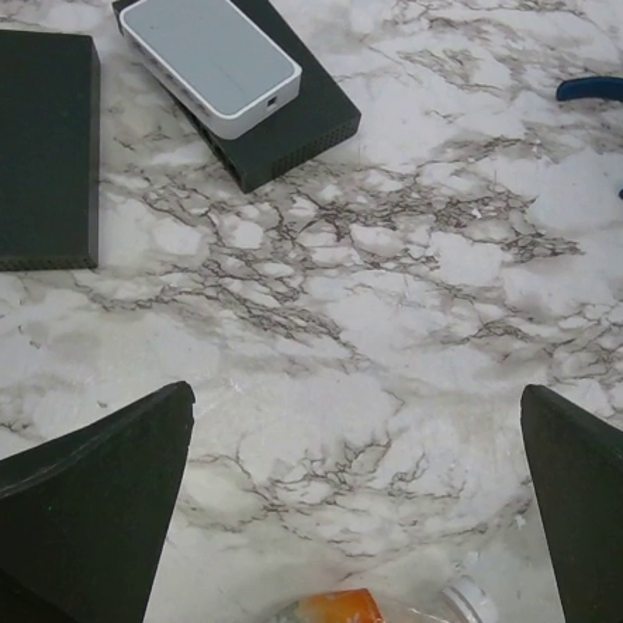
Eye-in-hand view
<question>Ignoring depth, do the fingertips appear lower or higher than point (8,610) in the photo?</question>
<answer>higher</answer>
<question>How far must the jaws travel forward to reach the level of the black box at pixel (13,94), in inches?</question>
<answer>9.7 inches</answer>
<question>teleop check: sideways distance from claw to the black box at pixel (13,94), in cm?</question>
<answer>22.2 centimeters to the left</answer>
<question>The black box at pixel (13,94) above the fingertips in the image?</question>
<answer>yes</answer>
